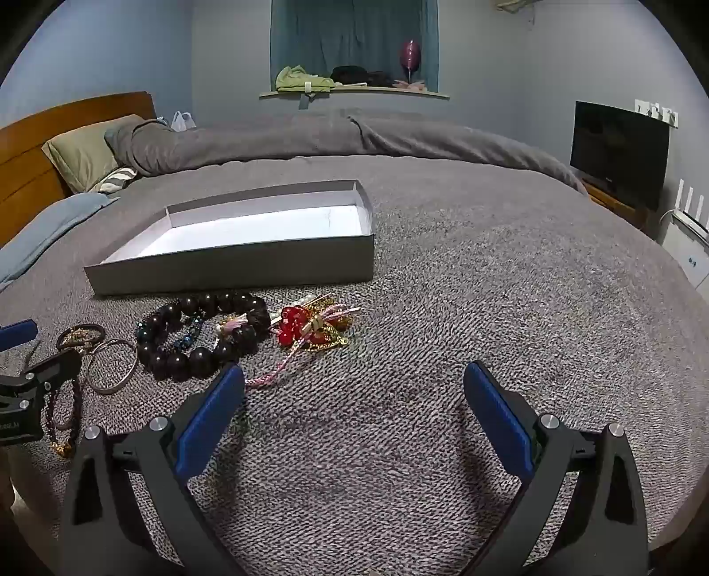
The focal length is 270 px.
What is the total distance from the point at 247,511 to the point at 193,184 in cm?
72.2

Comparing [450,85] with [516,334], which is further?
[450,85]

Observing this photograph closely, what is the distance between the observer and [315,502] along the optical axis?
89mm

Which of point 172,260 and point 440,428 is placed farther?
point 172,260

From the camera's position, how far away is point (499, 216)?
31.6cm

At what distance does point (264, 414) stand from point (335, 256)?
0.11 meters

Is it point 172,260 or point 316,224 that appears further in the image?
point 316,224

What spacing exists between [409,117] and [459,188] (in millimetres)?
961

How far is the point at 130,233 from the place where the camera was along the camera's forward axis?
259 millimetres

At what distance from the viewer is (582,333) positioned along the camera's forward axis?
143mm

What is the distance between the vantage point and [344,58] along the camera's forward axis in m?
2.03

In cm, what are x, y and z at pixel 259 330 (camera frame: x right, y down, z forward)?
(-5.2, 2.3, 14.9)

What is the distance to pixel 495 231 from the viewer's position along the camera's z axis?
0.884 feet

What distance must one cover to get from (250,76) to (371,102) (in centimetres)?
108.4

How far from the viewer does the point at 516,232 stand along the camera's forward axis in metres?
0.27

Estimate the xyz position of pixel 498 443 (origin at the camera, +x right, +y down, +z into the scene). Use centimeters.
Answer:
(5.0, 5.2, 7.2)

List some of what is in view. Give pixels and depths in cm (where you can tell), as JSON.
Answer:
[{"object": "grey blanket", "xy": [465, 310], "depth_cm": 16.1}, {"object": "dark screen", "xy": [618, 150]}, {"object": "red ornament", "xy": [305, 328], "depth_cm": 13.0}, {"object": "black bead bracelet", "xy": [199, 336]}, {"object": "box", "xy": [239, 263], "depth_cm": 18.5}]

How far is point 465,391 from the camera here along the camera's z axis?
0.11 metres
